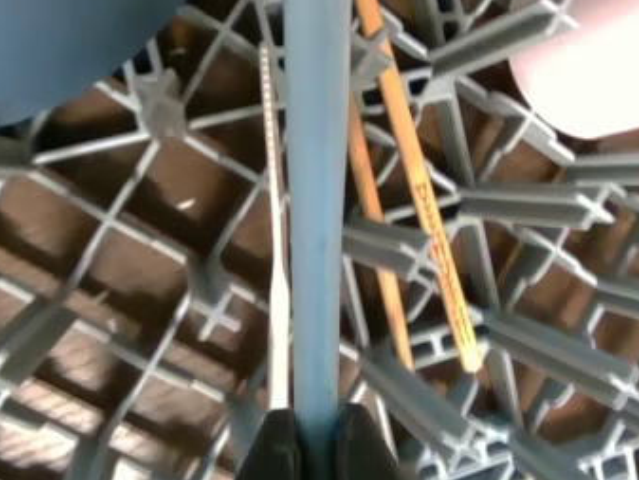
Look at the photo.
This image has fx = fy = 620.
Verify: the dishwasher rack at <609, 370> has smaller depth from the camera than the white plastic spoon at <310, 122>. no
